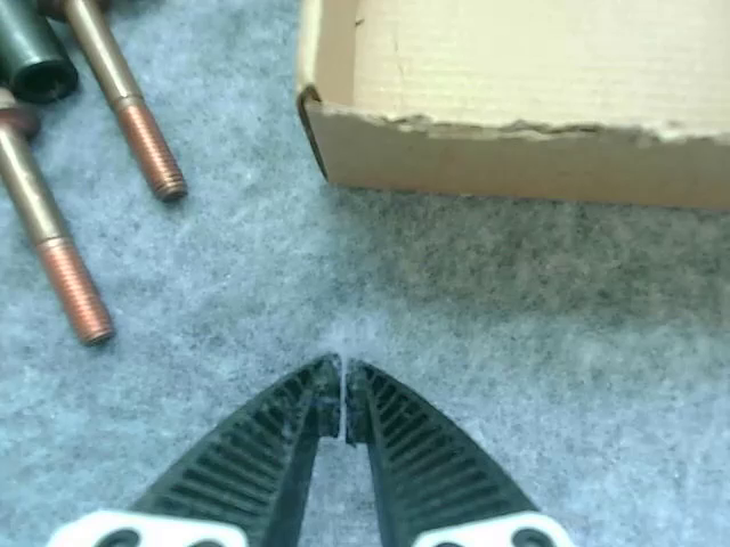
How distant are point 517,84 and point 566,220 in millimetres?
42

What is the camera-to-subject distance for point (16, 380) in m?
0.14

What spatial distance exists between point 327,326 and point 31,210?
85 mm

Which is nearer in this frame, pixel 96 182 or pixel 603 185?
pixel 603 185

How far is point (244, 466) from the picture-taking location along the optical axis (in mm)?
91

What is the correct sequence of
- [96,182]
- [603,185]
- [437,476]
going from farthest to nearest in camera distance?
[96,182] > [603,185] > [437,476]

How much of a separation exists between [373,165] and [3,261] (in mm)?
107

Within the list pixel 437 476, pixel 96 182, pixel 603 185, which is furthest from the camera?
pixel 96 182

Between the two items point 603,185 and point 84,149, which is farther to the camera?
point 84,149

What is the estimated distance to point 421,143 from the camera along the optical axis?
0.10 m

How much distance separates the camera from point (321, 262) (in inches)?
5.62

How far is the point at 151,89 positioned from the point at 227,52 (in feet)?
0.08

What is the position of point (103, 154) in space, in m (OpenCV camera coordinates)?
(-0.079, -0.034, 0.148)

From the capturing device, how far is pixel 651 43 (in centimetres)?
15.0

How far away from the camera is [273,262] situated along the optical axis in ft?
0.47

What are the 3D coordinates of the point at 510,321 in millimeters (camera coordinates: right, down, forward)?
(36, 13, 140)

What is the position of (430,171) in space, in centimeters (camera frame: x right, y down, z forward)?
(1.3, -2.5, 12.5)

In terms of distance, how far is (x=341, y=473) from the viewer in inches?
5.27

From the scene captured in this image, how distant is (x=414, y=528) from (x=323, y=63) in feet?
0.29

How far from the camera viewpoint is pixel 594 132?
96 millimetres

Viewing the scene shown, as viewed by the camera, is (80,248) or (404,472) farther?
(80,248)

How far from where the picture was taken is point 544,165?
0.11m

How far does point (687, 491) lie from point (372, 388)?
8.8 cm
